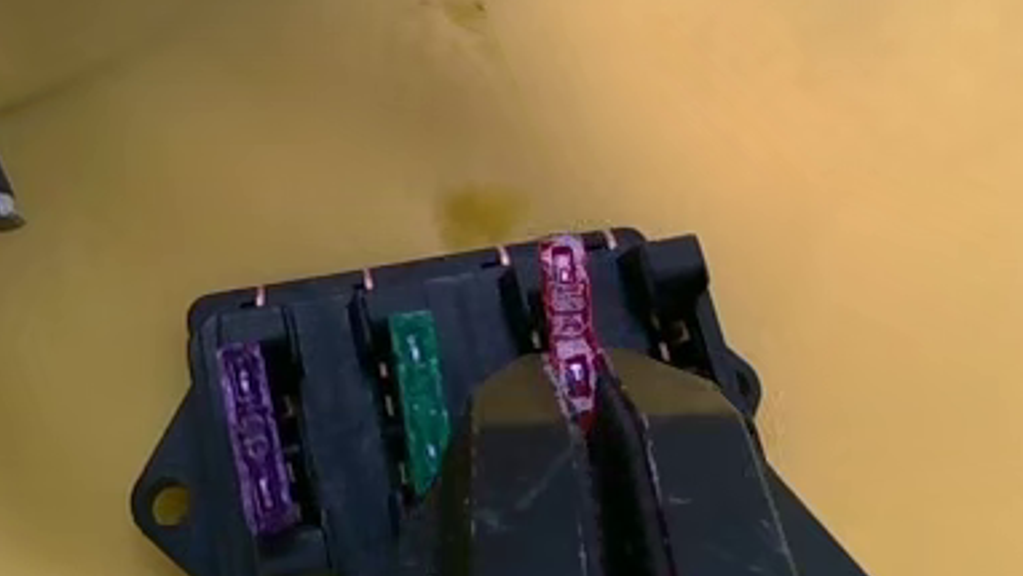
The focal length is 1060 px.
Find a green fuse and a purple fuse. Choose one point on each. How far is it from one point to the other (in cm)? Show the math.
Green fuse: pixel (411, 330), depth: about 13.4 cm
Purple fuse: pixel (266, 491), depth: about 12.7 cm
Offset in the image plane: about 2.6 cm
Depth offset = 13.4 - 12.7 = 0.7 cm
Distance = sqrt(offset in the image plane^2 + depth offset^2) = sqrt(2.6^2 + 0.7^2) = 2.7 cm
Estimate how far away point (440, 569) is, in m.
0.069
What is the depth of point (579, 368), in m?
0.100
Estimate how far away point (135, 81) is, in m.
0.155
